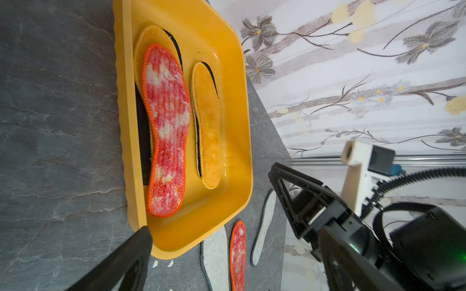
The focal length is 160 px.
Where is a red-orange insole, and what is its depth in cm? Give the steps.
Location: (165, 96)
Edges: (164, 47), (171, 214)
Span in the image = √((171 − 164)² + (214 − 47)²) = 167 px
Real span ≈ 23.6 cm
Depth = focal length × real span ÷ span in the image = 160 × 23.6 ÷ 167 = 22.6 cm
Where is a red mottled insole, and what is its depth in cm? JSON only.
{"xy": [238, 235], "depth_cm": 42.2}
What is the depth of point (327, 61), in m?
0.492
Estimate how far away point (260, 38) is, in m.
0.465
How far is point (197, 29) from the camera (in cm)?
30.8
